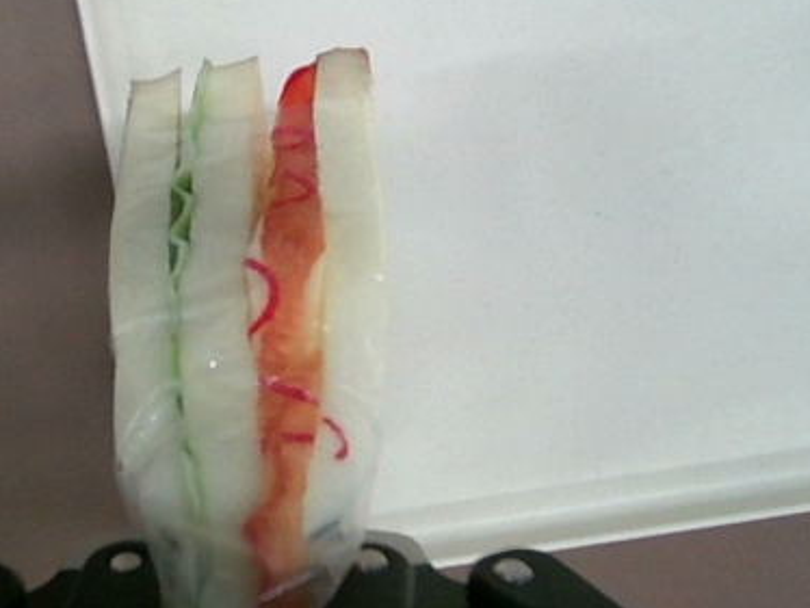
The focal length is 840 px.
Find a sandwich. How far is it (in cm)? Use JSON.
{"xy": [245, 364], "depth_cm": 10.8}
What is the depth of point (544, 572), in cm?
11.1
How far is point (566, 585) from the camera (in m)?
0.109
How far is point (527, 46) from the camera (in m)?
0.288
